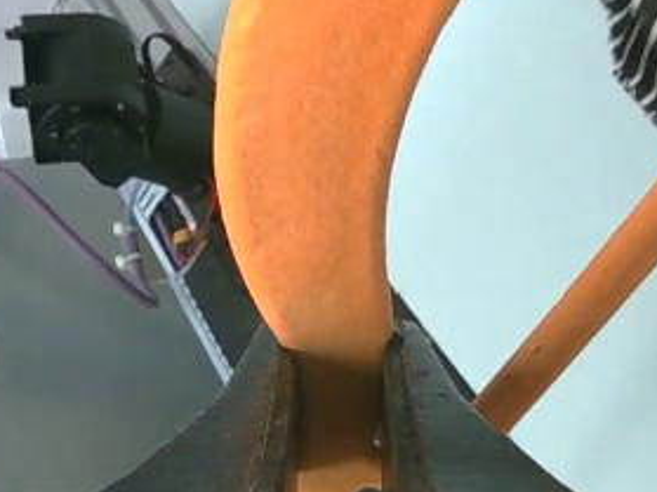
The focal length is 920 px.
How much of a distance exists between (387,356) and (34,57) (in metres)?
0.468

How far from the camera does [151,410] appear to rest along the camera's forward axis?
25.01 inches

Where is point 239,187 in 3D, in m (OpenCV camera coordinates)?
(-0.011, -0.007, 0.113)

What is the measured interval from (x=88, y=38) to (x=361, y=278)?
469 mm

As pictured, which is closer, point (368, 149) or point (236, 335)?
point (368, 149)

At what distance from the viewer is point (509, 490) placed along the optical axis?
7.7 centimetres

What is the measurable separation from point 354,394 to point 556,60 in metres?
0.374

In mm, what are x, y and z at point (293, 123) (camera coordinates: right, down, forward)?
(-4, -15, 109)

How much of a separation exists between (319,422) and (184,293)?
51.2 cm

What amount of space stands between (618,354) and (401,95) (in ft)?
1.095

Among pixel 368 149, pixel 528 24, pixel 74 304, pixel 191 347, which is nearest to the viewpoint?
pixel 368 149

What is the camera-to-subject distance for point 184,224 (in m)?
0.649

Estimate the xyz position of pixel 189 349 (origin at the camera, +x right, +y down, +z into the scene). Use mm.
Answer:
(-92, 69, 619)

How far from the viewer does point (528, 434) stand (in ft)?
1.430

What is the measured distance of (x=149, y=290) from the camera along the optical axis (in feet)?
2.173

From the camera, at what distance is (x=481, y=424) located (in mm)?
95

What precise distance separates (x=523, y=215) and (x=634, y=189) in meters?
0.059

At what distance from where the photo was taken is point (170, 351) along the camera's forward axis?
633mm

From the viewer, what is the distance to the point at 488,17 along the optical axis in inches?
19.73

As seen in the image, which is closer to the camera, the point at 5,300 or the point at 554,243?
the point at 554,243

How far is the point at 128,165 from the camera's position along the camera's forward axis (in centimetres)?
57.4

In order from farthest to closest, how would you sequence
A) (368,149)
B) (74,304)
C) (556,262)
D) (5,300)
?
1. (5,300)
2. (74,304)
3. (556,262)
4. (368,149)

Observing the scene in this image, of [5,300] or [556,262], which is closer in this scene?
[556,262]
